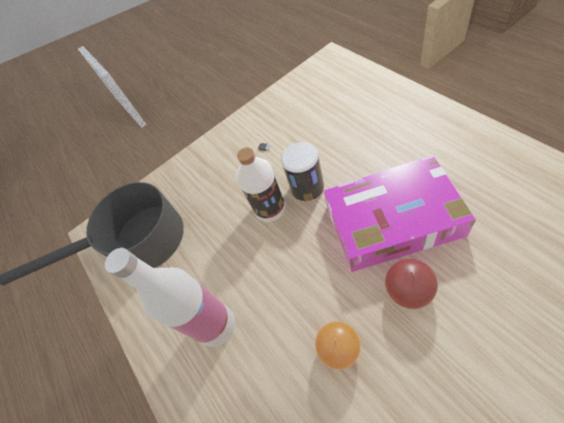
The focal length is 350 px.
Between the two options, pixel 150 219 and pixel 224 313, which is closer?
pixel 224 313

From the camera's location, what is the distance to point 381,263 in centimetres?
63.6

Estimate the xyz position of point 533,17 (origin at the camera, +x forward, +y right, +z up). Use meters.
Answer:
(1.992, 1.442, 1.114)

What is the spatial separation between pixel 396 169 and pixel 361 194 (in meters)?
0.084

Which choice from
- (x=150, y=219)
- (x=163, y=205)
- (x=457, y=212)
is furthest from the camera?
(x=150, y=219)

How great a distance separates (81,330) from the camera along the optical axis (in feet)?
5.132

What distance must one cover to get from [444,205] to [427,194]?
3.5 centimetres

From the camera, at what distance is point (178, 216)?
0.766m

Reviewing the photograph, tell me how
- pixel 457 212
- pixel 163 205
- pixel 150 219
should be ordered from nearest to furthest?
pixel 457 212 → pixel 163 205 → pixel 150 219

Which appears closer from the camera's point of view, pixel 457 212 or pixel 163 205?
pixel 457 212

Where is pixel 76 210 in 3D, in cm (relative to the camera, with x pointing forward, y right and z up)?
(197.2, -116.7, 0.7)

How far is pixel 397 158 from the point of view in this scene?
751mm

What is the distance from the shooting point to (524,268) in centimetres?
58.0

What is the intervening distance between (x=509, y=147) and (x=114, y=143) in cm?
217.0

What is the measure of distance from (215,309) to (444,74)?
191.1 centimetres

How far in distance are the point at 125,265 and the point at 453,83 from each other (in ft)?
6.494

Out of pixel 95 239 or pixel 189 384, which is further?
pixel 95 239

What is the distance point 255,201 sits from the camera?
67.1cm

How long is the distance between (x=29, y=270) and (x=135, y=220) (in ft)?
0.733

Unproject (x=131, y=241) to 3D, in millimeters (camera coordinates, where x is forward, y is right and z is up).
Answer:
(782, -338, -68)

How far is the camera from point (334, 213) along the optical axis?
2.098 feet

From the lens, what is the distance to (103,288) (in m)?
0.738

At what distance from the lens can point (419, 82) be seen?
1916 millimetres
